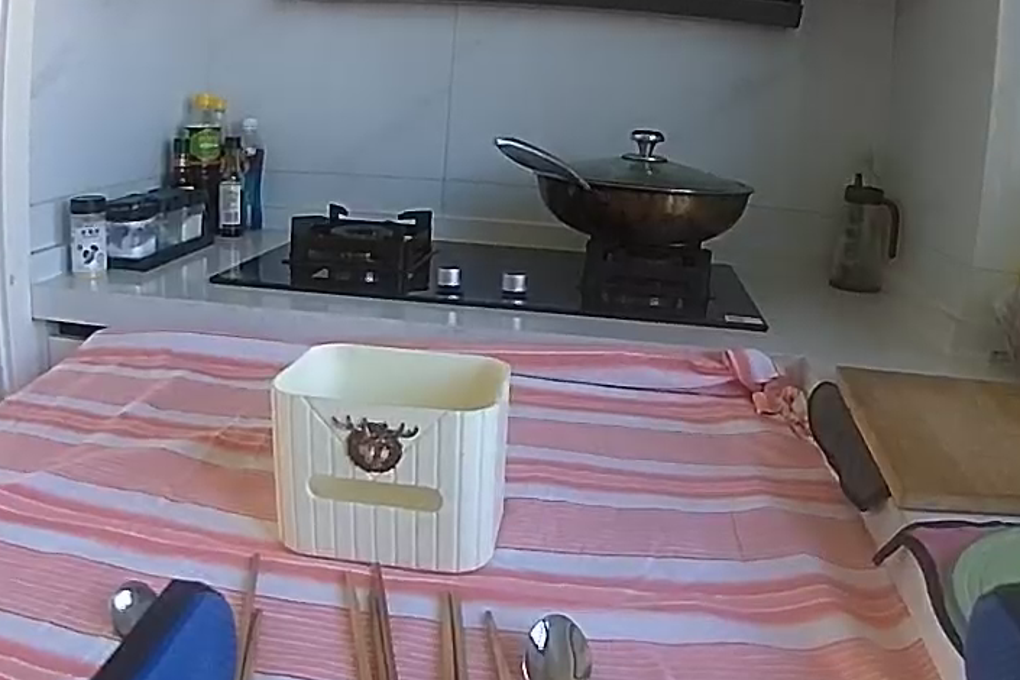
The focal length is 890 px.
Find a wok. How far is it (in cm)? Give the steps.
Location: (631, 200)
Opposite edges: (538, 188), (750, 188)
Span in the image = 750 − 538 = 212 px
Physical span ≈ 30.2 cm
Distance from the camera = focal length × physical span ÷ span in the image = 890 × 30.2 ÷ 212 = 126.8 cm
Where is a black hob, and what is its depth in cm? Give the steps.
Location: (382, 258)
Opposite edges: (287, 245), (744, 288)
Span in the image = √((744 − 287)² + (288 − 245)²) = 459 px
Physical span ≈ 70.1 cm
Distance from the camera = focal length × physical span ÷ span in the image = 890 × 70.1 ÷ 459 = 135.9 cm
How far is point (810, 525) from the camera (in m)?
0.714
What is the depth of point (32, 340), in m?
1.065
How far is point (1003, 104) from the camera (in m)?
1.050
